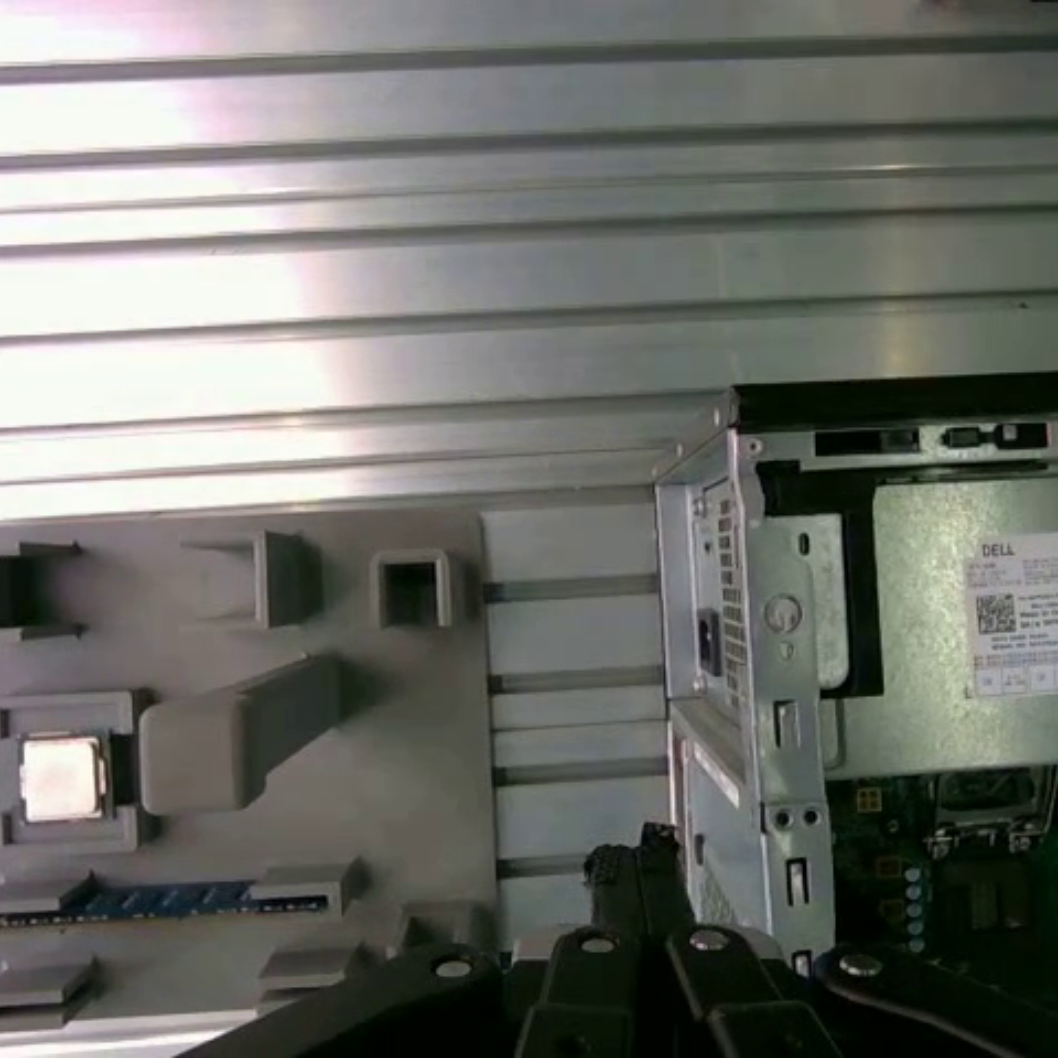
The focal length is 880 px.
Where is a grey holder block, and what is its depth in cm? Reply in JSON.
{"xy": [210, 748], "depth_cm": 23.2}
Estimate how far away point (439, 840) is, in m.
0.372
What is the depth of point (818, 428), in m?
0.218
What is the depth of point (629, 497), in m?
0.386
